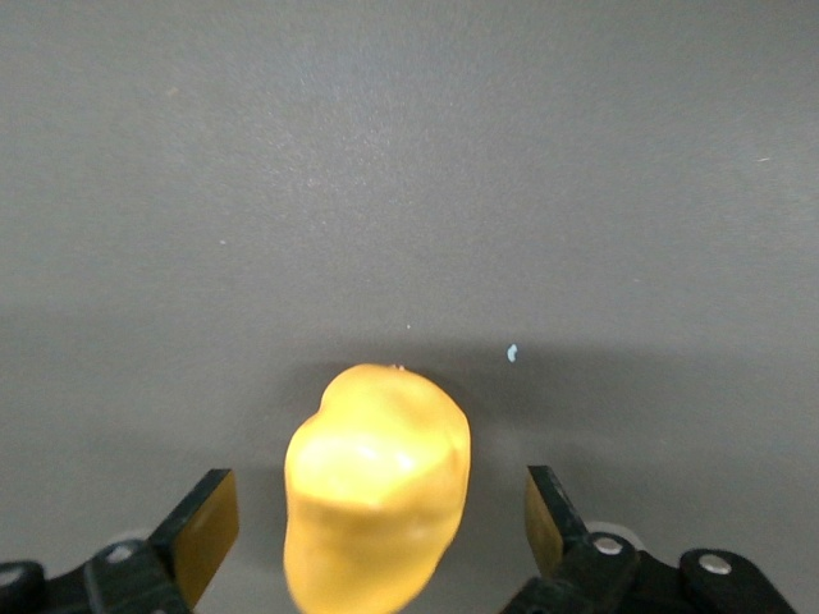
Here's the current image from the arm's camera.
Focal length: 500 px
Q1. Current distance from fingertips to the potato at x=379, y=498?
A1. 0.5 inches

